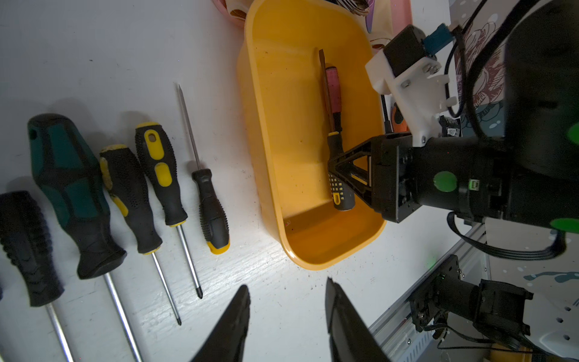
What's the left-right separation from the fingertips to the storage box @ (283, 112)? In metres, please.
Left 0.005 m

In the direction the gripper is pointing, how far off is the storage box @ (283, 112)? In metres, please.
0.192 m

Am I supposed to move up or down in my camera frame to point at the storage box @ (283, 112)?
Up

